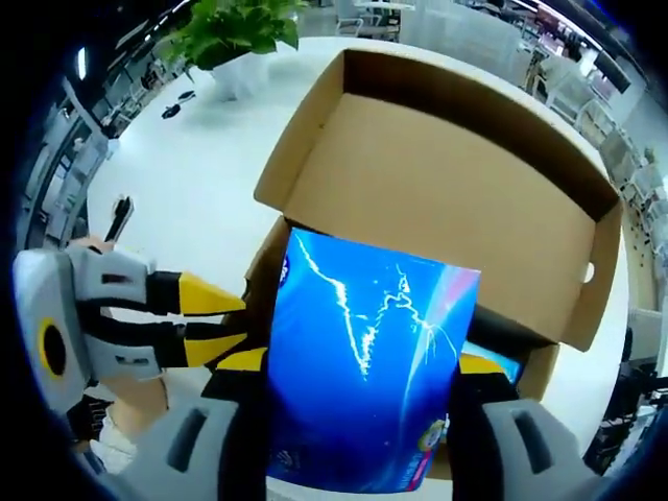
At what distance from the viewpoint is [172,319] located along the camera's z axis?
0.234 meters

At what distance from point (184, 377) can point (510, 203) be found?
432 millimetres

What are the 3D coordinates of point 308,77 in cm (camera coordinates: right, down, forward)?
(-11.3, -45.6, 42.1)

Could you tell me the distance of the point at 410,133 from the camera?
0.499ft

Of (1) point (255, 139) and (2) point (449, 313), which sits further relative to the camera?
(1) point (255, 139)

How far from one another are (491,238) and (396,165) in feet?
0.303

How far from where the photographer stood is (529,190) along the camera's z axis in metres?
0.133

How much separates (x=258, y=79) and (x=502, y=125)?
0.570m

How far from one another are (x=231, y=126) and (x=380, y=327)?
0.504m

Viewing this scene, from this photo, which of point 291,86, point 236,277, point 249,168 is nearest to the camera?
point 236,277

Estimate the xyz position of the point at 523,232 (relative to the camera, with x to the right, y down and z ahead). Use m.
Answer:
(0.138, -0.018, 0.136)

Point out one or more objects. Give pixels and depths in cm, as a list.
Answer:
- blue soft pack [365, 355]: 7.5 cm

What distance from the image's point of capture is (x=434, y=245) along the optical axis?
5.99 inches

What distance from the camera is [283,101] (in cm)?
38.3

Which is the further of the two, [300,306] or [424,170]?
[424,170]

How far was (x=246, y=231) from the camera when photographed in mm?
276

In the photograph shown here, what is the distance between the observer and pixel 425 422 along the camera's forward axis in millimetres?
70

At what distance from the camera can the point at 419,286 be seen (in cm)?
8.2
